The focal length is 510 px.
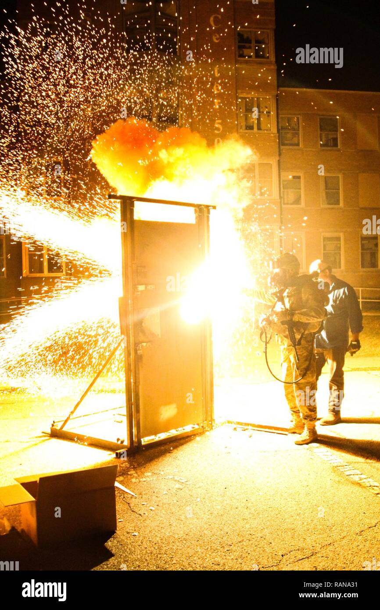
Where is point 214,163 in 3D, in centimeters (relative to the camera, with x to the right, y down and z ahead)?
(70, -403, 1445)

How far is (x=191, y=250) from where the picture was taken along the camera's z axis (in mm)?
6129

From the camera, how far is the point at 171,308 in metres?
5.95

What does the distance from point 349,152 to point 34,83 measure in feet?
53.4

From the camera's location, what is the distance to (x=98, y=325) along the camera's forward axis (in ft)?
49.4

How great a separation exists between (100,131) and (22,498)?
59.4ft

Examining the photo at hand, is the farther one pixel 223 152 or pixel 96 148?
pixel 223 152

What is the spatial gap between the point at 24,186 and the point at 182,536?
19.2m

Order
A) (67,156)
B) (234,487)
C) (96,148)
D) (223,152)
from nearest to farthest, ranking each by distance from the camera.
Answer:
1. (234,487)
2. (96,148)
3. (67,156)
4. (223,152)

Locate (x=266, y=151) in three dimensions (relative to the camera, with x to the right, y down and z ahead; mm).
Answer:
(3754, -7519, 24781)

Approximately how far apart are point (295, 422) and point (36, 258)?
57.0 feet

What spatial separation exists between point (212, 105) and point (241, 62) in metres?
2.87

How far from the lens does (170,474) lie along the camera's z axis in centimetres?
489

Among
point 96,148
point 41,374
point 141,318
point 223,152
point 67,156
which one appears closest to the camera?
point 141,318

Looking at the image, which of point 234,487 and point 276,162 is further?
point 276,162

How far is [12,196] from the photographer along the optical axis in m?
18.8

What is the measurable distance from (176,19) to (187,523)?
23150mm

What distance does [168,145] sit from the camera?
10.4 m

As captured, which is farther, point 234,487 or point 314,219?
point 314,219

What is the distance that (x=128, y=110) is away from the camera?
20719mm

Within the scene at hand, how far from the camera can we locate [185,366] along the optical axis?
6.10m

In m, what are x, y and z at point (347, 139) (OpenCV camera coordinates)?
(8.46, -8.88, 27.17)

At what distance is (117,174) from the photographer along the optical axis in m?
7.84
